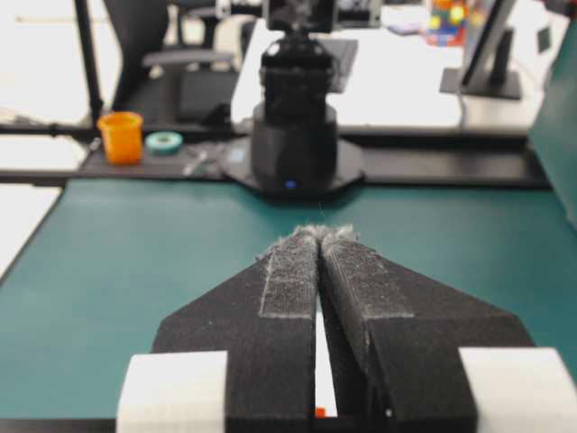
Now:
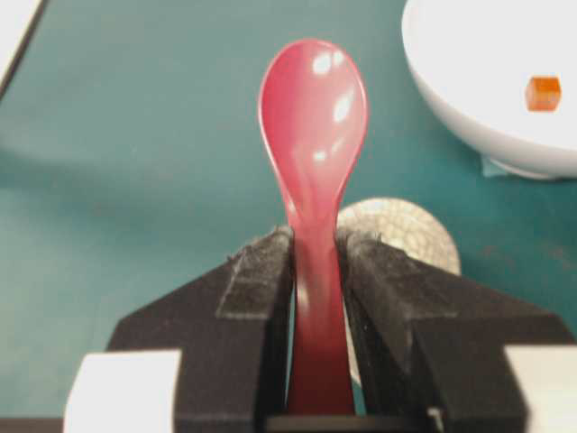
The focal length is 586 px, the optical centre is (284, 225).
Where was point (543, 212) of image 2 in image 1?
out of view
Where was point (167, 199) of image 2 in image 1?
out of view
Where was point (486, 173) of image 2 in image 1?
out of view
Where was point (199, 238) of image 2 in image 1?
out of view
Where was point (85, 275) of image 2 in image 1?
out of view
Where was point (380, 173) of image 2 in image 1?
out of view
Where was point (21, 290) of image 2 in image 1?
out of view
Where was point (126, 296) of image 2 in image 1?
out of view
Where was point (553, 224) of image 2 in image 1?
out of view
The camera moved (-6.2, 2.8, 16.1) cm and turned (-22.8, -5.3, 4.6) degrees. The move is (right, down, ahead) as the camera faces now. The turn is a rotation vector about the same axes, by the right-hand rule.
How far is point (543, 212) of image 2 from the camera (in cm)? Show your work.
Match in image 1: out of view, so can't triangulate
Depth ≈ 28.8 cm
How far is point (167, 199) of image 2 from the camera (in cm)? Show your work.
Match in image 1: out of view, so can't triangulate
Depth ≈ 31.4 cm
